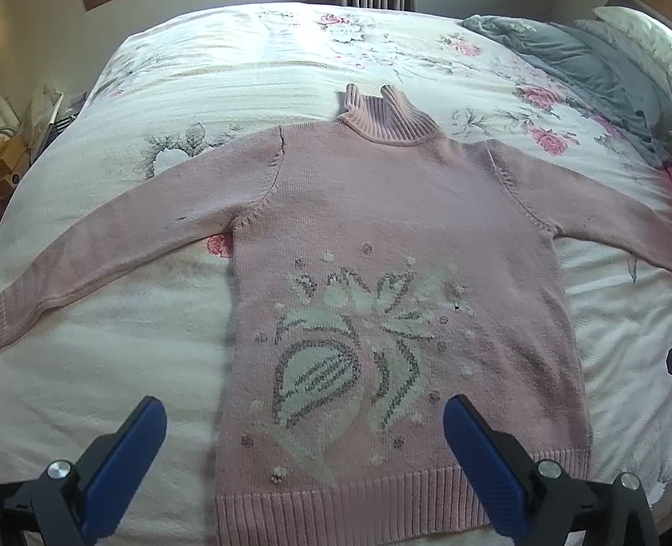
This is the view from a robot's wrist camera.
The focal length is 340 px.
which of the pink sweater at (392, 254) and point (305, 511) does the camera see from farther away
The pink sweater at (392, 254)
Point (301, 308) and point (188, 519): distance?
About 9.5 inches
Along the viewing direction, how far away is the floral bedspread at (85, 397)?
About 10.5 inches
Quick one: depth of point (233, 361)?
About 12.0 inches
